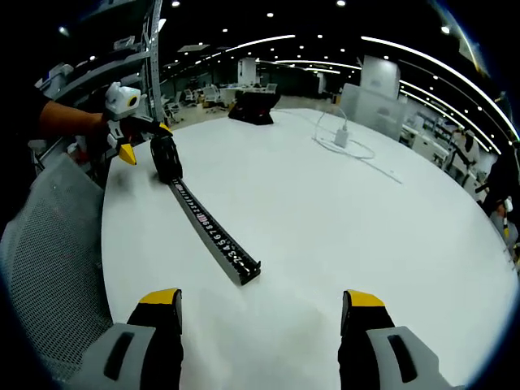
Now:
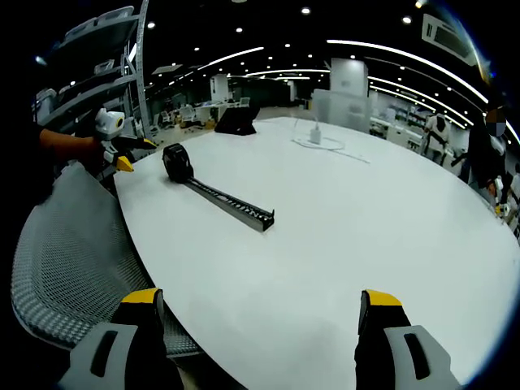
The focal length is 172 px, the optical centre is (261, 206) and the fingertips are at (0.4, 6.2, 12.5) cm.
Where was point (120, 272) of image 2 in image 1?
[85, 277]
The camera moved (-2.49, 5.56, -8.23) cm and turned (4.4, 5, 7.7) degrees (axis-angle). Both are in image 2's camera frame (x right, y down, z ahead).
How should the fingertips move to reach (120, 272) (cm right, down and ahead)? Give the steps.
Match in image 1: (85, 277)
Lens distortion: too large to triangulate
Depth: about 15.5 cm
Right of the camera: about -18.3 cm
Down from the camera: about 8.5 cm
Offset = (right, down, depth) - fingertips = (-18.3, 8.5, 15.5) - (0.4, 6.2, 12.5) = (-18.7, 2.3, 3.0) cm
Would the fingertips close on that exact spot? no
